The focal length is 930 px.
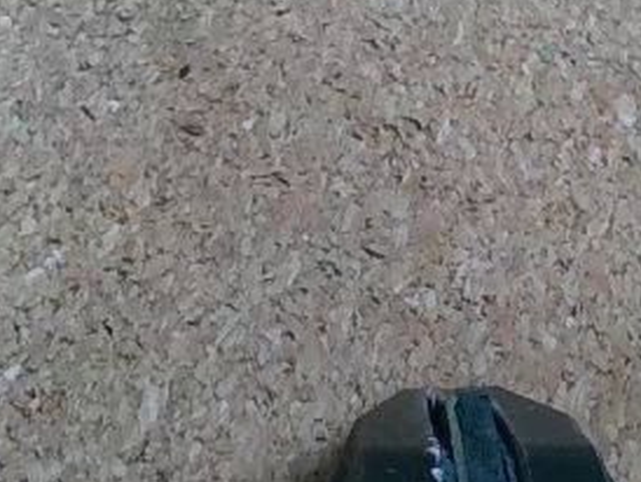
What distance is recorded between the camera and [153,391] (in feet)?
0.34

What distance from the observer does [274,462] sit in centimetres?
10.0

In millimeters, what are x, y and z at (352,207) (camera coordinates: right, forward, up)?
(4, 114, 4)

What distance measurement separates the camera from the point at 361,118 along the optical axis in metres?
0.12

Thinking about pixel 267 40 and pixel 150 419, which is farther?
pixel 267 40

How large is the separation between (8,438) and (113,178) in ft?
0.11

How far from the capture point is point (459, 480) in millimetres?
77

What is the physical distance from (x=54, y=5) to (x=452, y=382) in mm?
71

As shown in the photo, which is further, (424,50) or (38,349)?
(424,50)

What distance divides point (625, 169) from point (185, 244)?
5.6 centimetres

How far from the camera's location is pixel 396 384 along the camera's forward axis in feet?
0.34

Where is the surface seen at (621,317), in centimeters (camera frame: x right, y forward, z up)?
(3.6, 10.9, -0.9)

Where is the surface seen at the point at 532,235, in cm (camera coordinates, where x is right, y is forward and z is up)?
(2.6, 11.3, 0.1)

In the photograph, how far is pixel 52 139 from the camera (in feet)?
0.38

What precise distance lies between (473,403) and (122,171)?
0.05 meters

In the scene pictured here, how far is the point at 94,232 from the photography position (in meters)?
0.11

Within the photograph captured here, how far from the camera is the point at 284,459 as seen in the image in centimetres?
10.0

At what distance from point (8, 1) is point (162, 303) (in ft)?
0.16

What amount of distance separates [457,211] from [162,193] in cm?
3.6

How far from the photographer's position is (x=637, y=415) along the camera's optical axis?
0.10 metres
